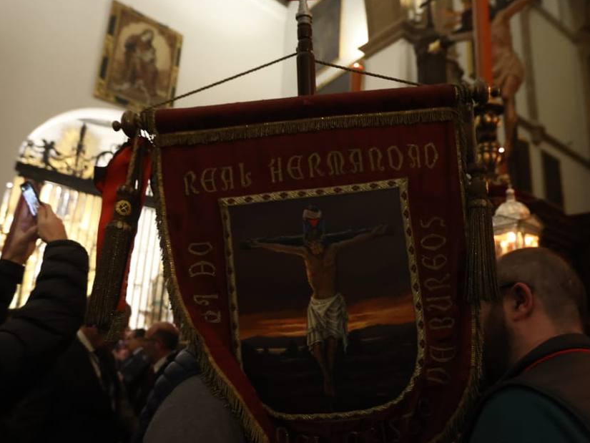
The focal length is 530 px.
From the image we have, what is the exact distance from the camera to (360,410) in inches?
42.0

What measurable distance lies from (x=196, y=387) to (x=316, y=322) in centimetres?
27

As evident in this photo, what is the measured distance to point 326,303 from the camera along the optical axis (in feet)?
3.53

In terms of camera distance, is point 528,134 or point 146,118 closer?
point 146,118

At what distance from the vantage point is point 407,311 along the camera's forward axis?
109cm

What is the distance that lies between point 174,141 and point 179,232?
0.20 m

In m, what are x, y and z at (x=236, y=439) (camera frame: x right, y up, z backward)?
(-0.11, -0.42, -1.01)

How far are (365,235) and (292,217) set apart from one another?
0.16 m

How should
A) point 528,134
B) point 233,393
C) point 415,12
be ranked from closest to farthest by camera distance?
point 233,393 → point 415,12 → point 528,134

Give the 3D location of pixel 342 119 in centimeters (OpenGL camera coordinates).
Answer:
(10, 21, -111)

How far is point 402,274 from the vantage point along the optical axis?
1.09 meters

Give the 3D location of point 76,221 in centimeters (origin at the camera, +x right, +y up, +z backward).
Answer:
(-272, -1, -674)

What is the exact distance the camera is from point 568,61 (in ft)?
28.4

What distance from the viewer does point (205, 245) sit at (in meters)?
1.12

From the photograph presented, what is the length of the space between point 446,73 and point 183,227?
4714 mm

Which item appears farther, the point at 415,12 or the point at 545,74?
the point at 545,74

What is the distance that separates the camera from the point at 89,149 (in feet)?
24.1

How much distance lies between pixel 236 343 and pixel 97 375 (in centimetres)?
148

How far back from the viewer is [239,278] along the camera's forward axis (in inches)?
43.5

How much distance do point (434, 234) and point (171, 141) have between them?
60 cm

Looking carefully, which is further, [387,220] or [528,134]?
[528,134]

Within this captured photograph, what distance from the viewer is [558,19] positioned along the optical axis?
28.4 ft

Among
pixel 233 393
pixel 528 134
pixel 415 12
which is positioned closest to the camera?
pixel 233 393
